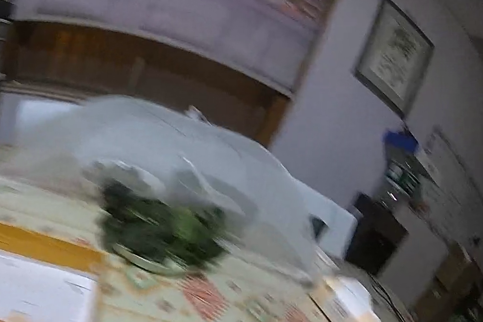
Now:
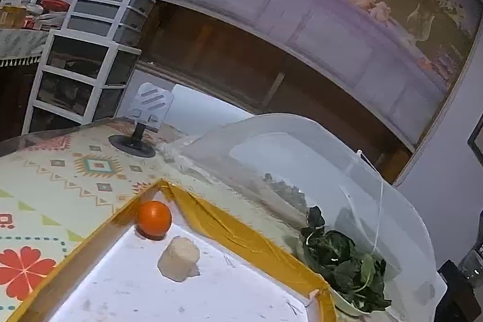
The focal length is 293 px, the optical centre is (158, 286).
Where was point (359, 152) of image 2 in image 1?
[195, 112]
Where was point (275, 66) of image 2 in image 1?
[133, 54]
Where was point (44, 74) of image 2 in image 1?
out of view
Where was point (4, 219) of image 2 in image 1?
out of view
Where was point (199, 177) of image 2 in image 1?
[11, 190]
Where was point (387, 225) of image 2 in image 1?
[232, 173]
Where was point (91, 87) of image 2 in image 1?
out of view
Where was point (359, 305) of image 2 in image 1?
[185, 263]
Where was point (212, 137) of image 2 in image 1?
[20, 149]
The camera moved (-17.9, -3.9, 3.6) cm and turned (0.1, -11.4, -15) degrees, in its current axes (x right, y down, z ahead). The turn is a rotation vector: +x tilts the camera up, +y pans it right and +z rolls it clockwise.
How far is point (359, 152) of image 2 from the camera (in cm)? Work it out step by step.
In image 1: (195, 112)
Lens distortion: too large to triangulate
Depth by eye ≈ 52.9 cm
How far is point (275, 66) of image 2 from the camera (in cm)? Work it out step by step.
In image 1: (133, 54)
Lens distortion: too large to triangulate
Depth by eye ≈ 107.7 cm
